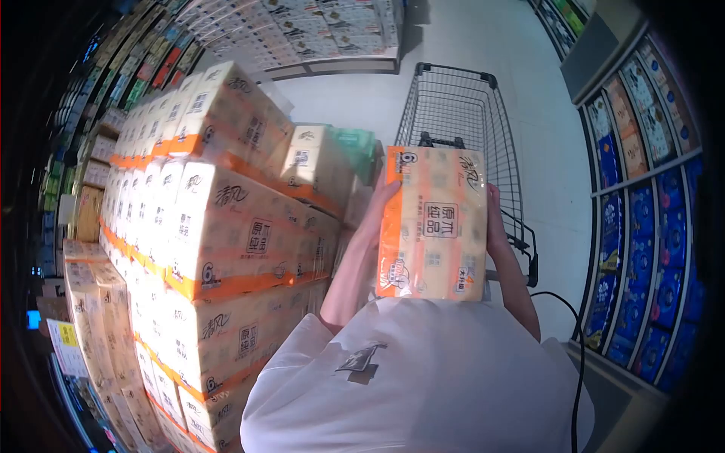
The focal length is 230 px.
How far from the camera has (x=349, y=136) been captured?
885 millimetres

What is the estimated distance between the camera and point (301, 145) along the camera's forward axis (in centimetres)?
55.4

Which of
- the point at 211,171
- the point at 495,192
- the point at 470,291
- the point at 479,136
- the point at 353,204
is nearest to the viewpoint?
the point at 211,171

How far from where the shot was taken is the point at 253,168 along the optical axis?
46.0cm

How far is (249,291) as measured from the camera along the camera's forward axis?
398 mm

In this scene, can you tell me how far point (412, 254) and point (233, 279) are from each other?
0.31 m

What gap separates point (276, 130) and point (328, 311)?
0.43 meters

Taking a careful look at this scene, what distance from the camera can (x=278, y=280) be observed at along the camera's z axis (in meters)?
0.49

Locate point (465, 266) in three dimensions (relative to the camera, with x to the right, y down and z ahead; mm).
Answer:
(191, 66, 377)

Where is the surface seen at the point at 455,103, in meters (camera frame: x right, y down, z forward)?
(0.496, -0.641, 0.983)

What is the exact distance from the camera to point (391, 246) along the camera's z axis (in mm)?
415

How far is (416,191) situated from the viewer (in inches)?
16.15

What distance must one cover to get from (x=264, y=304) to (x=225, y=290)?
13.5 cm

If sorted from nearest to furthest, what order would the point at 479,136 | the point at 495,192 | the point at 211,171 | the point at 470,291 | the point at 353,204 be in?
1. the point at 211,171
2. the point at 470,291
3. the point at 495,192
4. the point at 353,204
5. the point at 479,136

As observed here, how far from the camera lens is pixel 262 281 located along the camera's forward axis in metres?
0.43

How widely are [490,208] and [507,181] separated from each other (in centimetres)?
43.3

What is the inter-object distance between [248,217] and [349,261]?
205 millimetres

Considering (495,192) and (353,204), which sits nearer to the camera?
(495,192)

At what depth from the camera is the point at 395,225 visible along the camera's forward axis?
415mm

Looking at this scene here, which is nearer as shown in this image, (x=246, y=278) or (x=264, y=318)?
(x=246, y=278)

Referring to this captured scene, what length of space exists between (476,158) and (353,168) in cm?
49.7

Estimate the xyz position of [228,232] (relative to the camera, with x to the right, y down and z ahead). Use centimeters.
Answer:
(-19.8, 0.5, 31.6)

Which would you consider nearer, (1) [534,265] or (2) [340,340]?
(2) [340,340]
